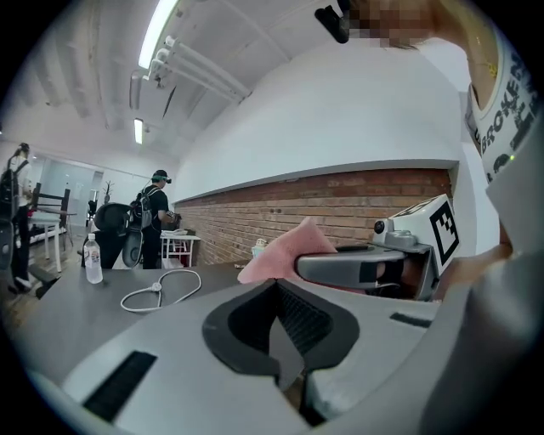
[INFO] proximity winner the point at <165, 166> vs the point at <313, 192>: the point at <313, 192>
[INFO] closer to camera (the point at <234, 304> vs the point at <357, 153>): the point at <234, 304>
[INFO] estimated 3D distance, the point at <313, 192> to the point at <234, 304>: 83 cm
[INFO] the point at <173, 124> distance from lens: 229 cm
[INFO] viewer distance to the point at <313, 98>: 73 cm
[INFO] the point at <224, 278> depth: 67 cm
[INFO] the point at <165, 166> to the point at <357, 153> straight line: 529 cm
